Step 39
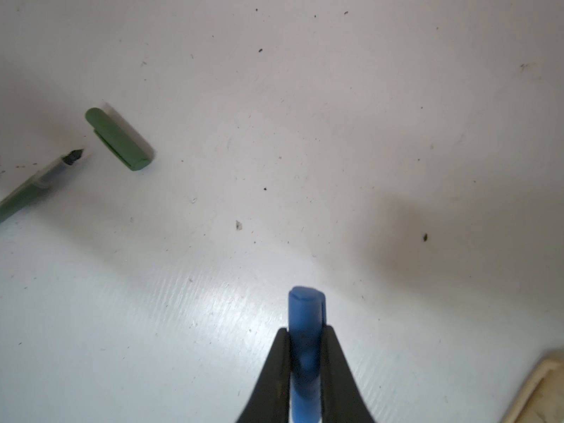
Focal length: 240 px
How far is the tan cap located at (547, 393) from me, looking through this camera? approx. 0.115 meters
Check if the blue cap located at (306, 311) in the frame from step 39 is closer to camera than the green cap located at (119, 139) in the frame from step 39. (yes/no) yes
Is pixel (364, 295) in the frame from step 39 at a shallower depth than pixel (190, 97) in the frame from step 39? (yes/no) yes
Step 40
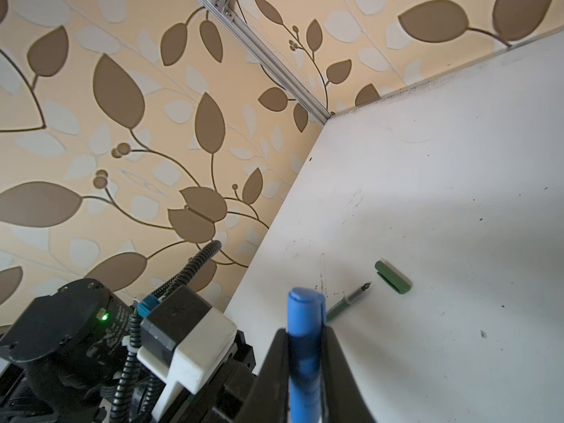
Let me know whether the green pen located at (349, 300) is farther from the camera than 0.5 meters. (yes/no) no
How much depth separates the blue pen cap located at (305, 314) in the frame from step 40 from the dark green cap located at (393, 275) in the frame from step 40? approx. 0.217 meters
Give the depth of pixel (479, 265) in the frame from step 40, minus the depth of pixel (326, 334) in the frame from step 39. 0.150 meters
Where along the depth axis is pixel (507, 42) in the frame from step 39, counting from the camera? approx. 0.127 meters
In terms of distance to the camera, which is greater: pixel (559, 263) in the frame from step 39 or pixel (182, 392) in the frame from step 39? pixel (182, 392) in the frame from step 39
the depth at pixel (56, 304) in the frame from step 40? approx. 0.203 meters
